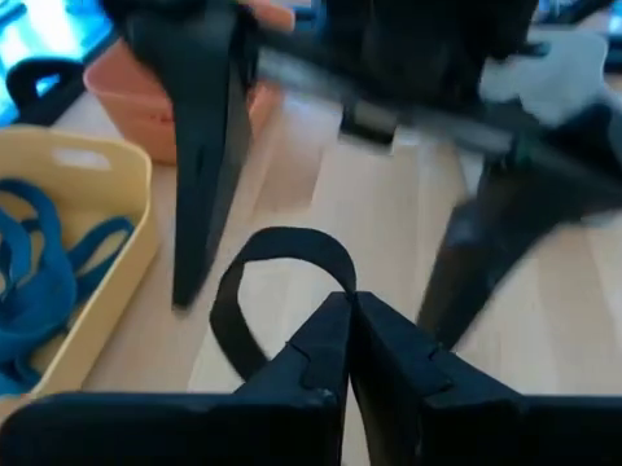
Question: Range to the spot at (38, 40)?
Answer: 241.7 cm

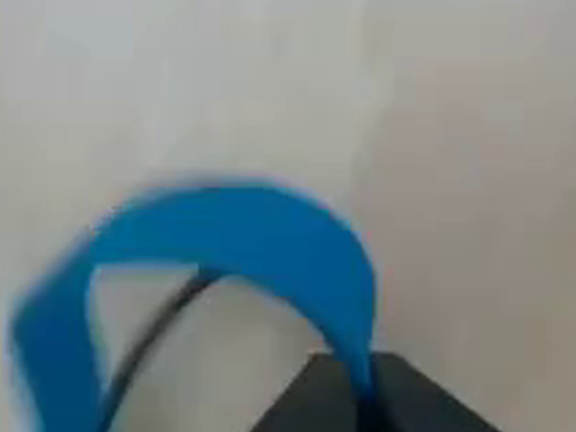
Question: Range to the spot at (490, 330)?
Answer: 18.4 cm

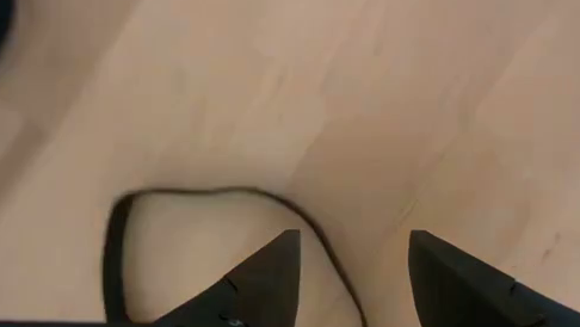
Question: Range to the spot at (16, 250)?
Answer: 16.6 cm

